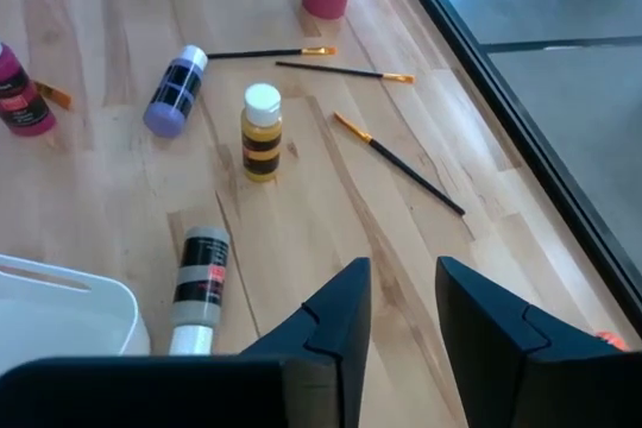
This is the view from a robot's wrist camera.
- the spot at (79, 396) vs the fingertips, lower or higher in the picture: lower
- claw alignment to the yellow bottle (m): left 0.10; up 0.02
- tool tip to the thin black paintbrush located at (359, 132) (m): 0.34
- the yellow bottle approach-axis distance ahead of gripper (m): 0.21
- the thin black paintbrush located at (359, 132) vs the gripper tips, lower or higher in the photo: higher
